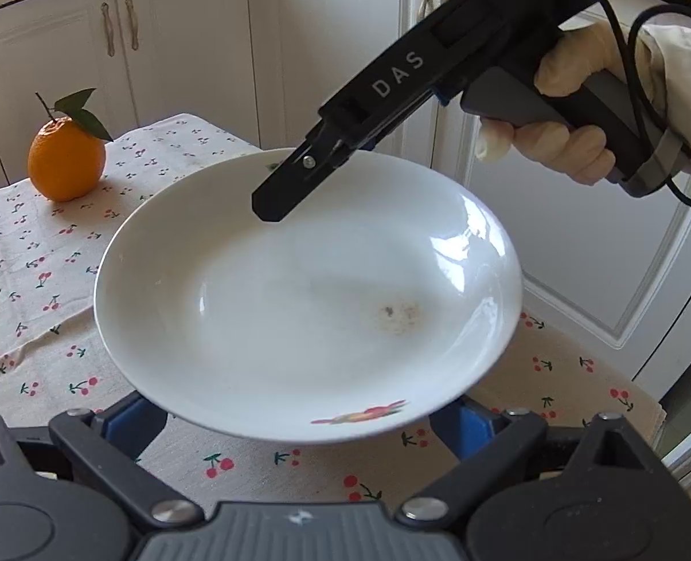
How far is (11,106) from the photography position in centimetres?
70.1

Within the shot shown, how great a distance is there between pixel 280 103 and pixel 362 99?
1108mm

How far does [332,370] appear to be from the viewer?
16.0 centimetres

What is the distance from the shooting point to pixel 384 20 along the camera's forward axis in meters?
0.742

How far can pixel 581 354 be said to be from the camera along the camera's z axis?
235 mm

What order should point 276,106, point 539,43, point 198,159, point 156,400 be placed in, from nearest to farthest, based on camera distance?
point 156,400, point 539,43, point 198,159, point 276,106

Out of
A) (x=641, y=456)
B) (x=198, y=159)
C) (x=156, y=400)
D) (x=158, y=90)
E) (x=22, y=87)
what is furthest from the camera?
(x=158, y=90)

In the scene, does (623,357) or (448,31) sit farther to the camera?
(623,357)

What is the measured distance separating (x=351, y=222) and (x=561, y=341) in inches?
5.97

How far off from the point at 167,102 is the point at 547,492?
46.94 inches

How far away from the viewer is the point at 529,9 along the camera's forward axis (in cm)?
13.9

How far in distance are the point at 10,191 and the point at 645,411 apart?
1.990 feet

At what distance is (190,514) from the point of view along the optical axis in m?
0.056

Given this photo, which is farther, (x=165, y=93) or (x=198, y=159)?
(x=165, y=93)

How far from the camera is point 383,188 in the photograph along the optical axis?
0.224m

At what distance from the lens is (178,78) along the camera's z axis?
990mm

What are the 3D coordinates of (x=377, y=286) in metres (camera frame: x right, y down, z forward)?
(0.015, 0.003, 0.193)

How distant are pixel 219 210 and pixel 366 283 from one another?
83mm

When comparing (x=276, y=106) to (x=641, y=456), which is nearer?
(x=641, y=456)

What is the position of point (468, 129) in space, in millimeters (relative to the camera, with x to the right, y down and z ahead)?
(239, -286, 756)

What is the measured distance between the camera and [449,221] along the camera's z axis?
20.0 centimetres

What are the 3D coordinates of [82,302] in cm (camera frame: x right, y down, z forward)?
(-17.7, 1.5, 25.0)

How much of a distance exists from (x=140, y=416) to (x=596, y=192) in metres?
0.735
